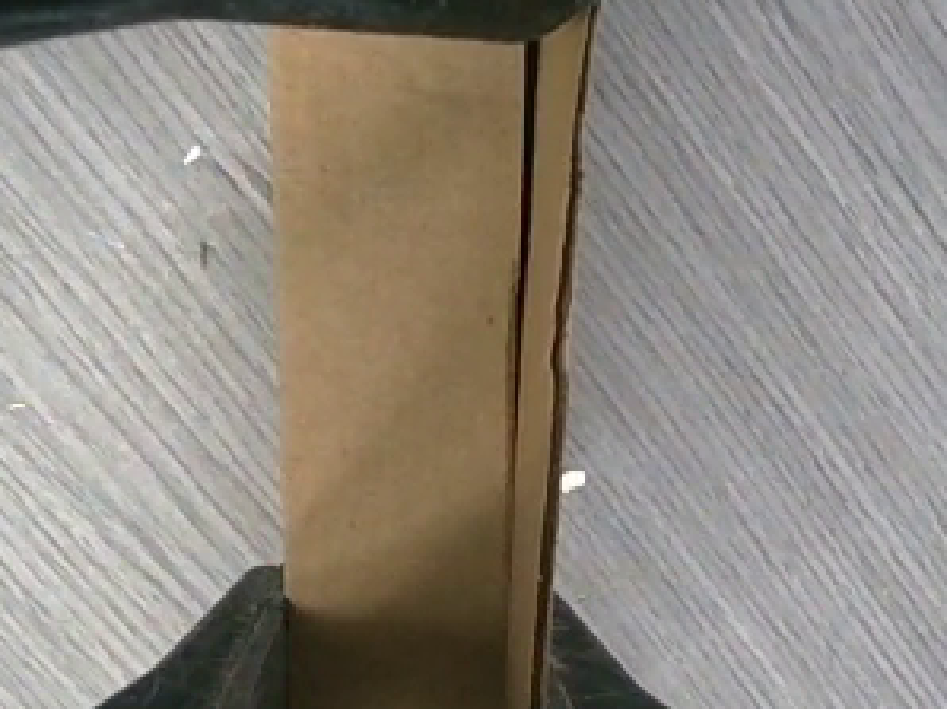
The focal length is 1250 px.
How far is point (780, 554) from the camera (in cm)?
21.3
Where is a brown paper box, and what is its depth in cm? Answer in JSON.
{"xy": [424, 154], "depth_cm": 11.1}
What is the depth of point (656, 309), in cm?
20.1
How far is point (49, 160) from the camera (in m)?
0.19
